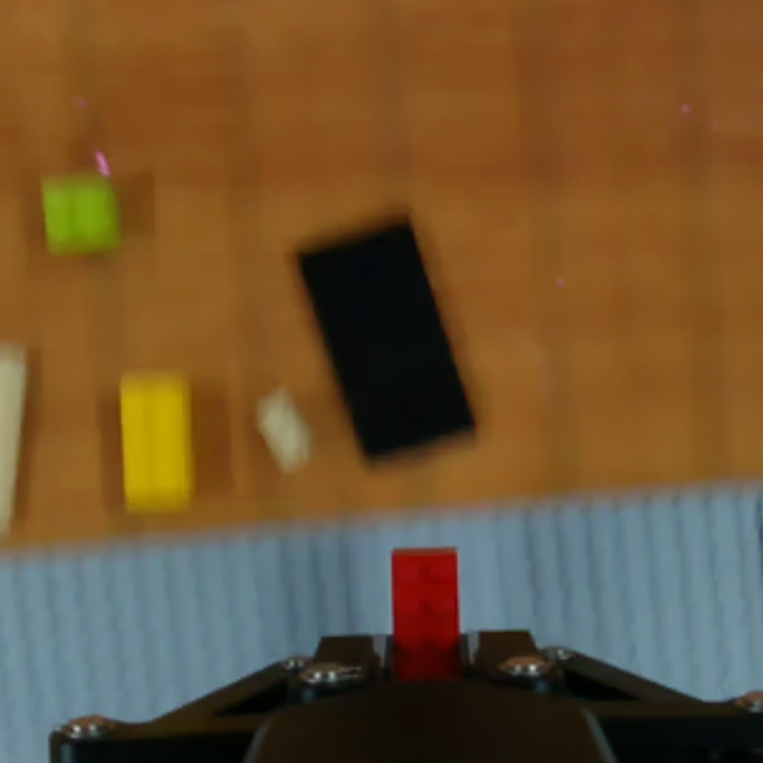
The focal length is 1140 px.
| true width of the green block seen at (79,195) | 0.7 in |
